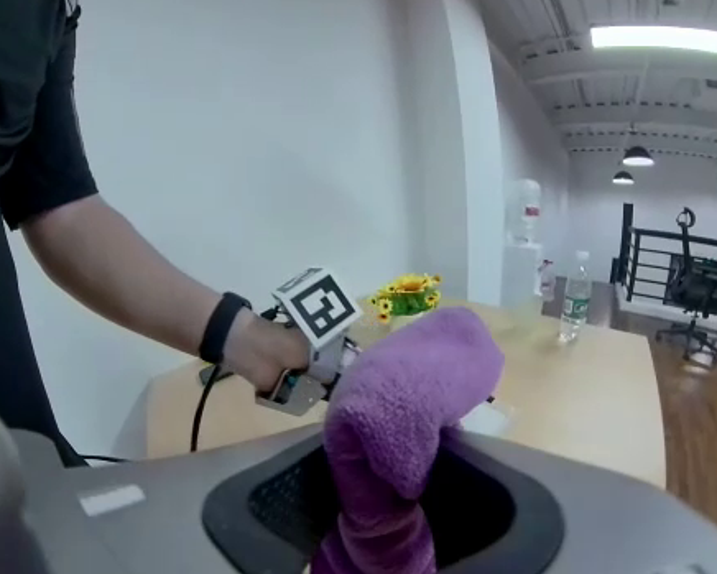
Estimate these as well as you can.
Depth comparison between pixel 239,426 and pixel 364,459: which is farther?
Pixel 239,426

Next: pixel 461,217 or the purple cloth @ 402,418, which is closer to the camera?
The purple cloth @ 402,418

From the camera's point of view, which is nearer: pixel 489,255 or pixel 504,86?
Pixel 489,255

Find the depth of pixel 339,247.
Approx. 39.4 in

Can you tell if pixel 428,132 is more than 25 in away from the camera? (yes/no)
Yes

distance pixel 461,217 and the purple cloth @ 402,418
Approx. 49.0 in

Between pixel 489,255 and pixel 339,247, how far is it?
Approx. 35.9 in

